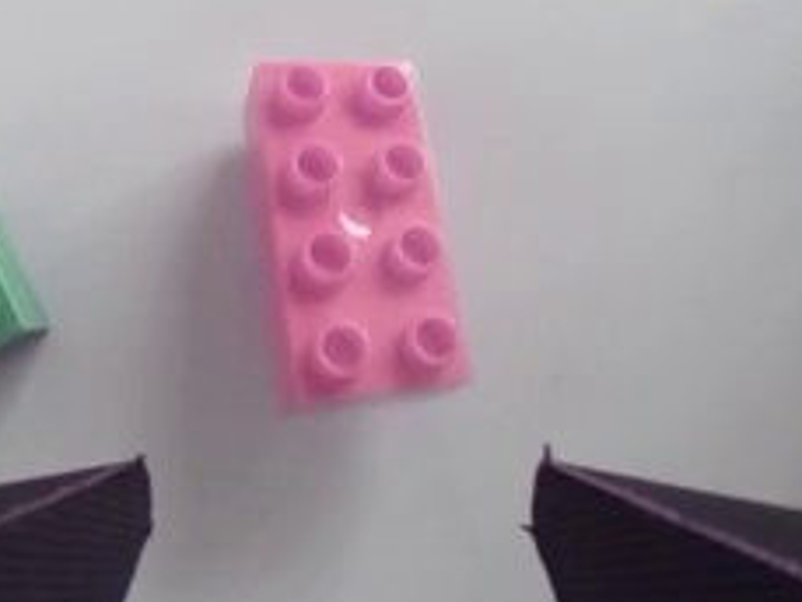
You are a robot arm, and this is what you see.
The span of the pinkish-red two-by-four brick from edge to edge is 0.033 m.
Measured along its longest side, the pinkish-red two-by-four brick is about 0.063 m.
